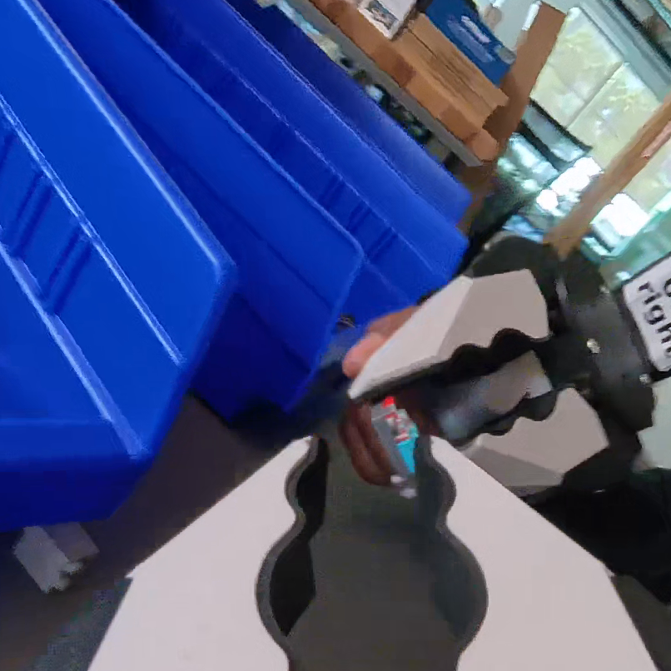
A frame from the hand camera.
### The surface at [402, 232] and the surface at [427, 284]: distance?
1: 3.6cm 2: 7.7cm 3: 5.3cm 4: 11.2cm
1

### Tell me which of the surface at [427, 284] and the surface at [516, 661] is more distant from the lens.
1: the surface at [516, 661] 2: the surface at [427, 284]
2

### depth check: the surface at [11, 614] beyond the surface at [402, 232]?
1: Yes 2: No
2

